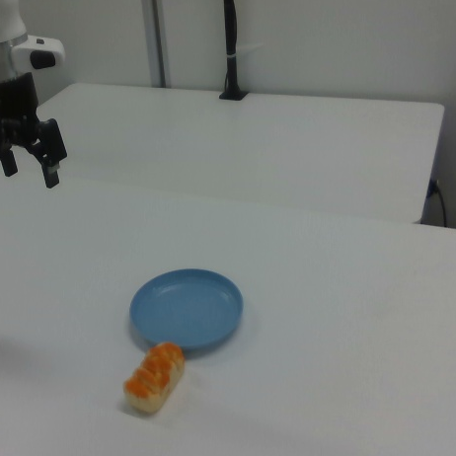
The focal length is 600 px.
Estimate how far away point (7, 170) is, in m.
0.929
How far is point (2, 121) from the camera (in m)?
0.868
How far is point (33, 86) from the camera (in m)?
0.834
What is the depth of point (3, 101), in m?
0.810
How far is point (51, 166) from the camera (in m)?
0.863
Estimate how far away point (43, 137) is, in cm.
82.6
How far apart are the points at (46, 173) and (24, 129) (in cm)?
7.0
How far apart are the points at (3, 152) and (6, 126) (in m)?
0.063
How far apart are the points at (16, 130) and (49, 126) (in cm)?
5.4
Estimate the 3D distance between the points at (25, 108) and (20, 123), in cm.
2.9
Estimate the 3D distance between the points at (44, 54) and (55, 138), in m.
0.114
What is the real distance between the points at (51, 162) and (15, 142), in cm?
7.3
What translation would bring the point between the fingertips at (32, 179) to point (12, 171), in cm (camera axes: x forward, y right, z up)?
2.2, -3.5, 1.4
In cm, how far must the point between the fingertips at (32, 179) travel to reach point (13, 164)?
4.6
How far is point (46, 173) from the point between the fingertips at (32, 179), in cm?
5.6
